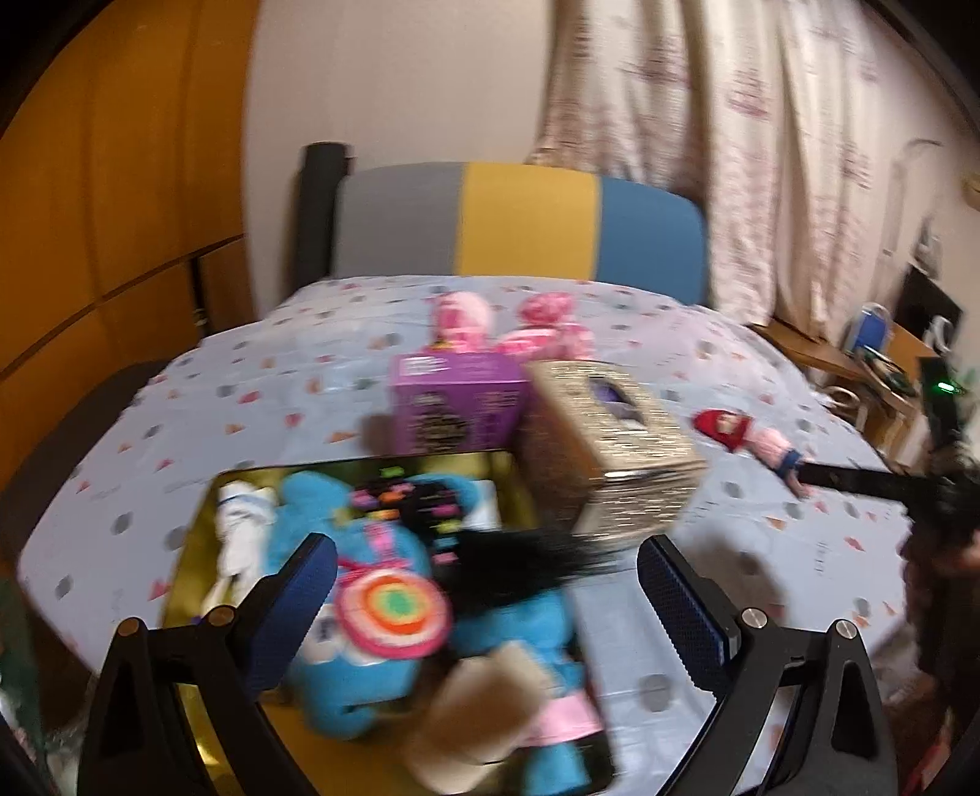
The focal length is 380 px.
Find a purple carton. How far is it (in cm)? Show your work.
Position in the image: (454, 401)
Edges: (394, 405), (524, 397)
Span in the image = sqrt((524 - 394)^2 + (405 - 397)^2) = 130 px
Real span: about 11.5 cm
Depth = focal length * real span / span in the image = 380 * 11.5 / 130 = 33.6 cm
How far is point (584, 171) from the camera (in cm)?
97.6
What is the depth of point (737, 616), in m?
0.065
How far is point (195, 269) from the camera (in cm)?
86.7
